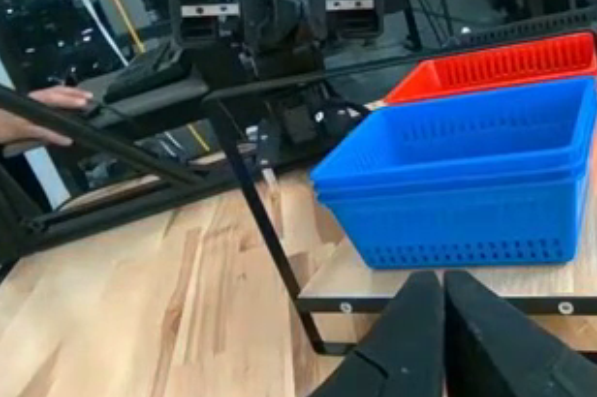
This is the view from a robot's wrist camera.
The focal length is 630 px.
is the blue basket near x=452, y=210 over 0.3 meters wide Nope.
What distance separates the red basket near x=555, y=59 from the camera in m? 0.509 meters.
